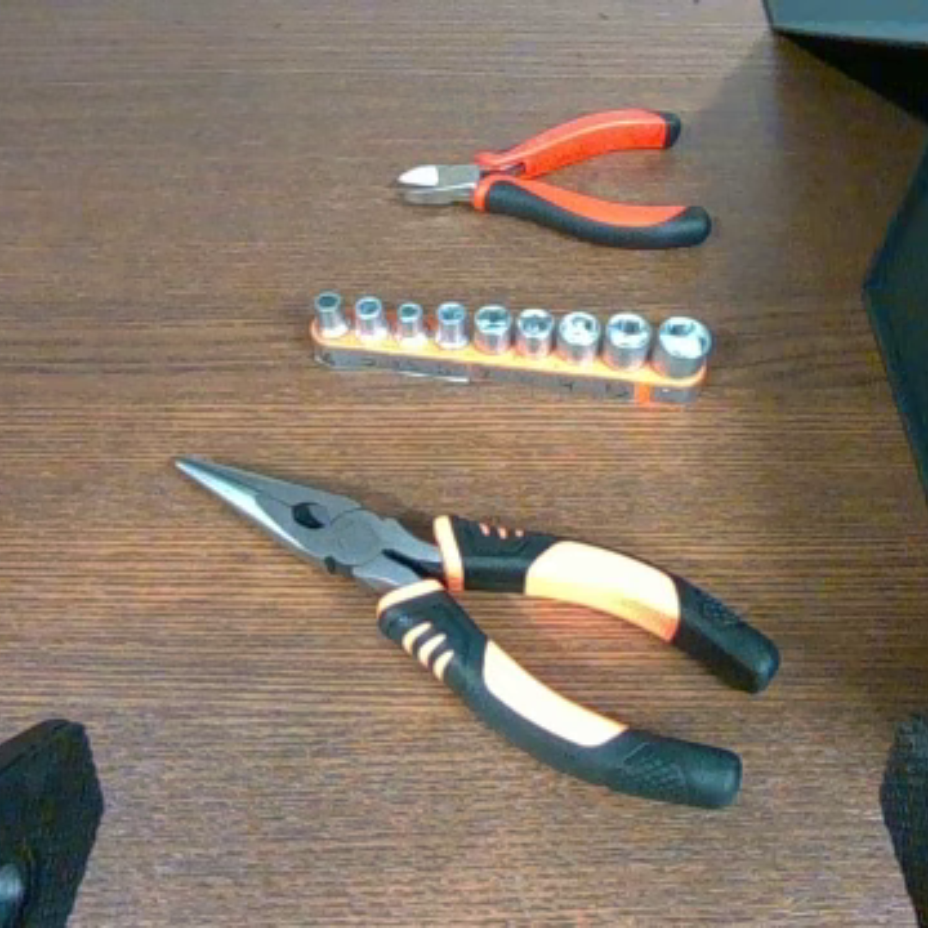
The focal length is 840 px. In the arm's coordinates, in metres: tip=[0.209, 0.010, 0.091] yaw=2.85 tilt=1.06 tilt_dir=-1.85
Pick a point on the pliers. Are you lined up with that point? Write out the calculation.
Pliers: pixel (462, 656)
Going straight down, the gripper lands at: (497, 895)
Offset right in the image ≈ -0.008 m
Offset up in the image ≈ 0.049 m
Image right, in the arm's axes = (cos(yaw), sin(yaw)) = (cos(2.85), sin(2.85)) = (-0.958, 0.287)
Image up, in the arm's axes = (-sin(yaw), cos(yaw)) = (-0.287, -0.958)
Move = offset right × image right + offset up × image up = -0.008 × (-0.958, 0.287) + 0.049 × (-0.287, -0.958) = (-0.006, -0.049) m
New position = tip + move = (0.209, 0.010) + (-0.006, -0.049) = (0.203, -0.039) m
Distance to move = √((-0.006)² + (-0.049)²) = 0.049 m
Lined up (within 0.02 m)? 0.049 ≥ 0.02, so no
